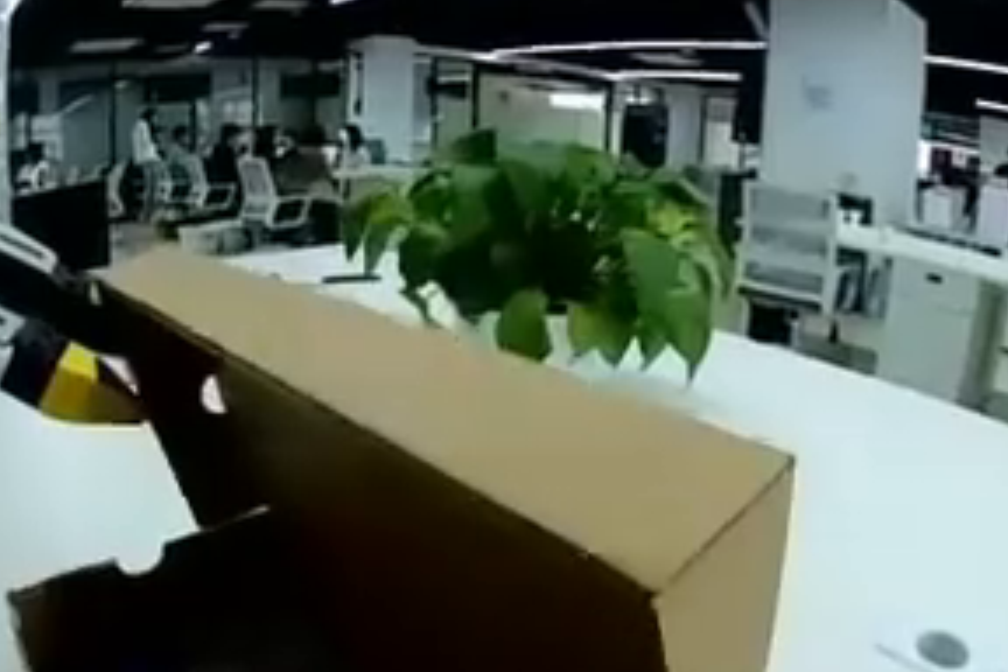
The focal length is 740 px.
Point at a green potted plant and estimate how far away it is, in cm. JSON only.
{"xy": [547, 250], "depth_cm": 62.0}
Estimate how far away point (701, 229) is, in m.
0.67
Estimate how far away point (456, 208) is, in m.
0.61
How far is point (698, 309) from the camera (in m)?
0.65
